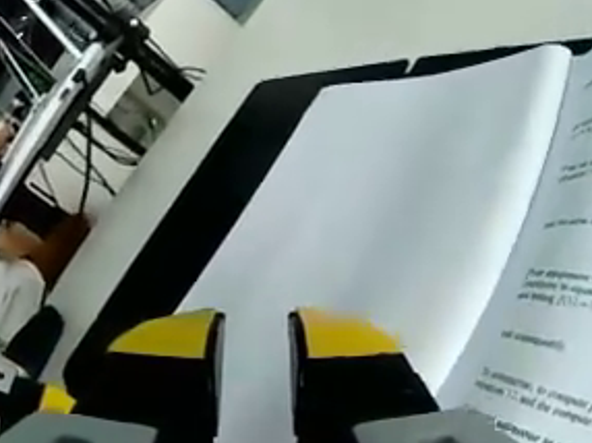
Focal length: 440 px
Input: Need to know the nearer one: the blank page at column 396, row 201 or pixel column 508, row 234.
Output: pixel column 508, row 234
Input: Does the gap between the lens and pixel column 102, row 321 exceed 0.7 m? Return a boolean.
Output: false
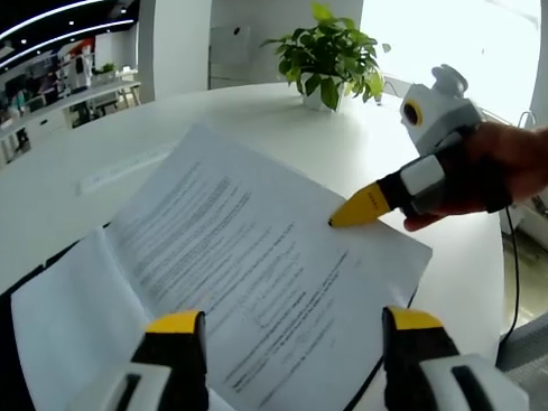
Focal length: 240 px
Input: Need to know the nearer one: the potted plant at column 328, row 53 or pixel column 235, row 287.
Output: pixel column 235, row 287
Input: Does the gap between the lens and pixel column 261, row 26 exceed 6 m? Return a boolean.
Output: false
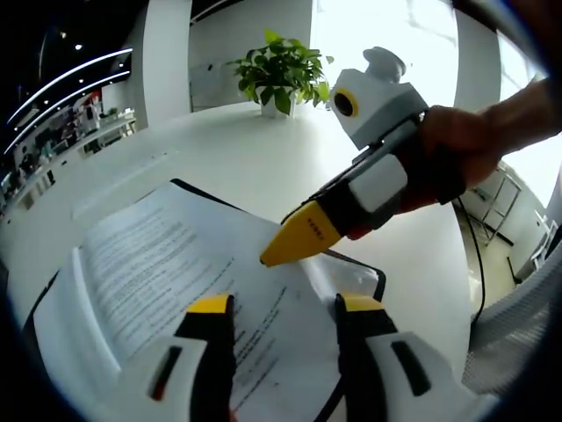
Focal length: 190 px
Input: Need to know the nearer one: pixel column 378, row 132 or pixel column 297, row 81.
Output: pixel column 378, row 132
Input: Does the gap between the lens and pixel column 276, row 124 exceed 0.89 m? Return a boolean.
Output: false
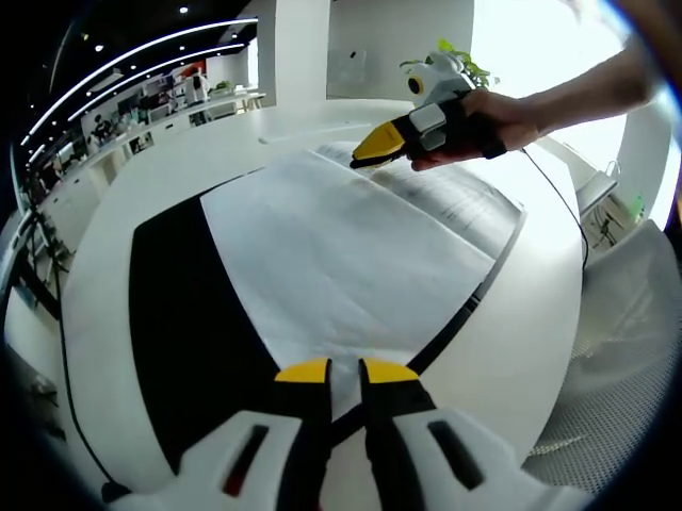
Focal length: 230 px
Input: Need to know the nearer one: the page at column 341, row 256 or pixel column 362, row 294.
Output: pixel column 362, row 294
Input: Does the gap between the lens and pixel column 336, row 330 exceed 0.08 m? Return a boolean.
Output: true
